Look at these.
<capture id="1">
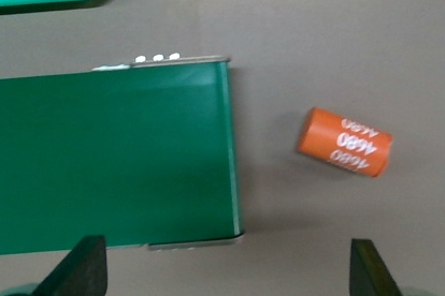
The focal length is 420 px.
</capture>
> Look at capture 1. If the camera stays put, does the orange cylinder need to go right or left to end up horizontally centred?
left
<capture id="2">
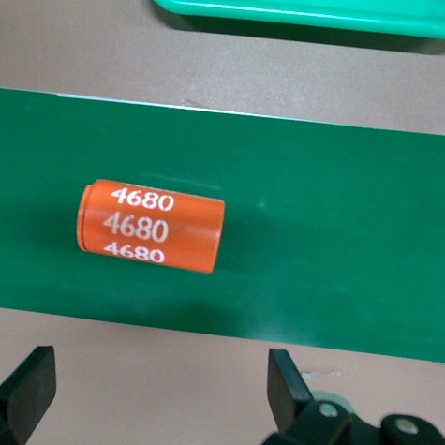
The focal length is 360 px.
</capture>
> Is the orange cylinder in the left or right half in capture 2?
left
